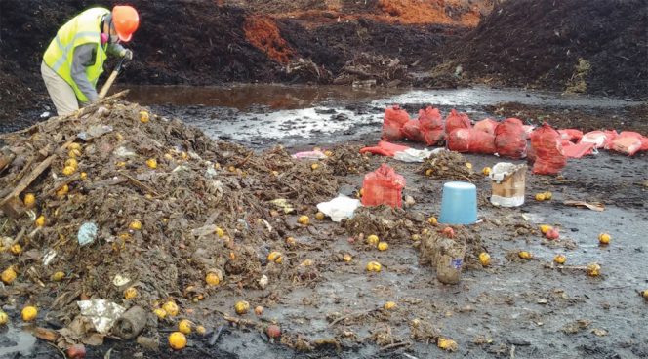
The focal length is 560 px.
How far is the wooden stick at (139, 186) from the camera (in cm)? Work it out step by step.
Endpoints: (120, 173), (158, 196)
True size ≈ 38.6 cm
Apparent size = √((158 - 120)² + (196 - 173)²) = 44 px
Depth = focal length · true size / apparent size = 560 · 38.6 / 44 = 491.3 cm
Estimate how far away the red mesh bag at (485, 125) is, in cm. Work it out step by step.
Endpoints: (475, 123), (495, 129)
True size ≈ 33.9 cm
Apparent size = √((495 - 475)² + (129 - 123)²) = 21 px
Depth = focal length · true size / apparent size = 560 · 33.9 / 21 = 904.0 cm
